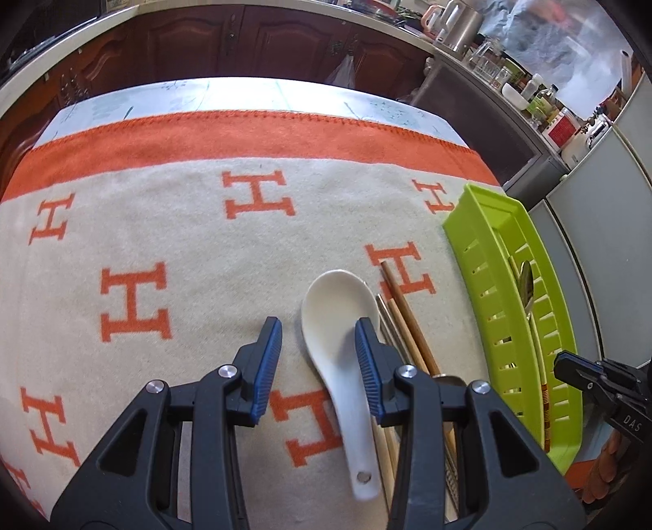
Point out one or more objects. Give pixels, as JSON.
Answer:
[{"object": "metal spoon", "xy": [448, 380]}]

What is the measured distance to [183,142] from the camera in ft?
0.563

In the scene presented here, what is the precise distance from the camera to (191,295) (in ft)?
0.400

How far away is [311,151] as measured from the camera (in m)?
0.206

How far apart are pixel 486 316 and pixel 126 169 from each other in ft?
1.000

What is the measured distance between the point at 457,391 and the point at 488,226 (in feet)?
0.453

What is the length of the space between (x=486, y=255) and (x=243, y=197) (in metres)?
0.184

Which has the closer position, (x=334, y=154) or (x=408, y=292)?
(x=408, y=292)

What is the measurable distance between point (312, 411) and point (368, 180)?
7.13 inches

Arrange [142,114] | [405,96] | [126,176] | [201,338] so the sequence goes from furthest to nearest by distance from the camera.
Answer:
[405,96] → [142,114] → [126,176] → [201,338]

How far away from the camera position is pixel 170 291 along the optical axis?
119 millimetres

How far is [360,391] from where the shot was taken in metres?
0.119

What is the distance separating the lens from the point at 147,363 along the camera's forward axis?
0.097 metres

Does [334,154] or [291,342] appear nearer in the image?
[291,342]

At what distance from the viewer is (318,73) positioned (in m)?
0.734

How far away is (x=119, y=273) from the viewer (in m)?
0.112

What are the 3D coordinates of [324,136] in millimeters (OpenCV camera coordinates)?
(5, -116, 223)

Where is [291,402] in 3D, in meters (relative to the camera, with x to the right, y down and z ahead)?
(-0.014, 0.074, 0.111)
